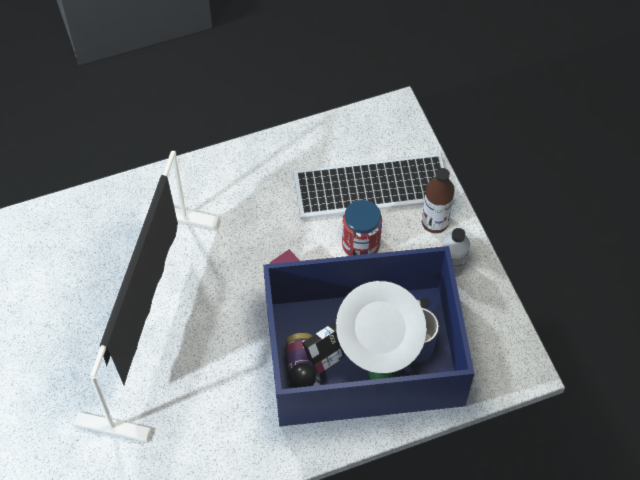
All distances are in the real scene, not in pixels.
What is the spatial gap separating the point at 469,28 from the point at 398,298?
180.1 centimetres

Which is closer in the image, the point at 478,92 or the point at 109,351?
the point at 109,351

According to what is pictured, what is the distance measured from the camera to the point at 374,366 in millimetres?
2517

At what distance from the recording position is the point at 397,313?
8.396ft

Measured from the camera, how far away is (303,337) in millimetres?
2594

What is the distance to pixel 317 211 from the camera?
2817 mm

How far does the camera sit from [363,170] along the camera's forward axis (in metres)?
2.872

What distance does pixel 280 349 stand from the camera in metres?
2.649

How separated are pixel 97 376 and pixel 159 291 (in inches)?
9.47

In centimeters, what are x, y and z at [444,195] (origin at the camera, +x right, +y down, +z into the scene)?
(27.5, -9.8, 267.5)

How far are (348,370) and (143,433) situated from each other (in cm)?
45.7

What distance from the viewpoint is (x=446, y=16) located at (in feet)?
13.584

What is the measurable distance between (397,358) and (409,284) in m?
0.227

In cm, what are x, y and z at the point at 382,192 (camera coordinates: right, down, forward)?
(14.7, -11.2, 284.3)

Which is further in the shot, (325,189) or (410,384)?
(325,189)

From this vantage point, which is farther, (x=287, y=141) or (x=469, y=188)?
(x=469, y=188)

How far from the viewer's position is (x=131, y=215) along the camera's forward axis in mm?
2827
